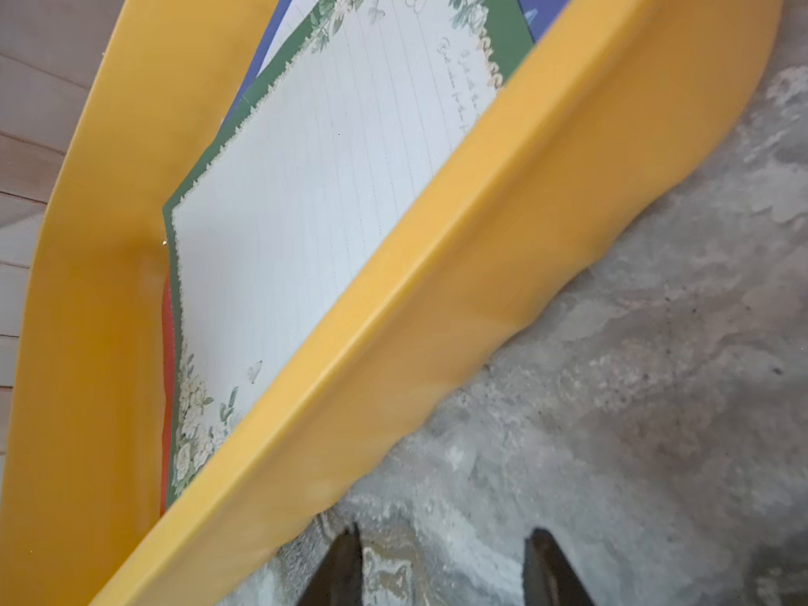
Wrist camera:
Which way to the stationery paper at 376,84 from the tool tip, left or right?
Left.
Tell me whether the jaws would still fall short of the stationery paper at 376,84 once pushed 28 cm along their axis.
No.
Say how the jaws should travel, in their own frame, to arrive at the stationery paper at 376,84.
Left: 2.7 cm, up: 6.3 cm, forward: 12.6 cm.
